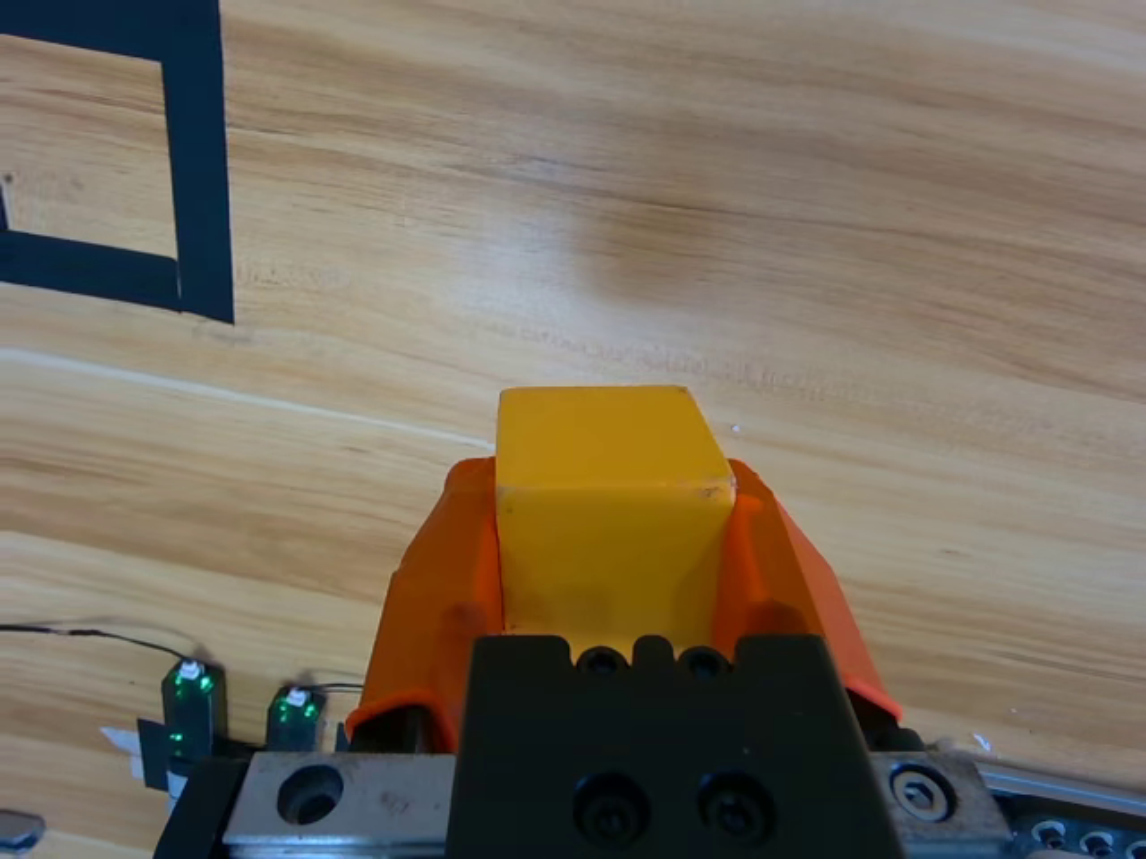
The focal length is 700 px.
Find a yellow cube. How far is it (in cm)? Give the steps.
Position in the image: (615, 475)
Endpoints: (498, 521), (726, 521)
Size in pixels = 726 − 498 = 228 px
True size ≈ 3.9 cm
Distance from the camera = focal length × true size ÷ size in pixels = 700 × 3.9 ÷ 228 = 12.0 cm
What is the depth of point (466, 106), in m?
0.214
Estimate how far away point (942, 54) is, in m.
0.196
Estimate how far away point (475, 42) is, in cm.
20.5
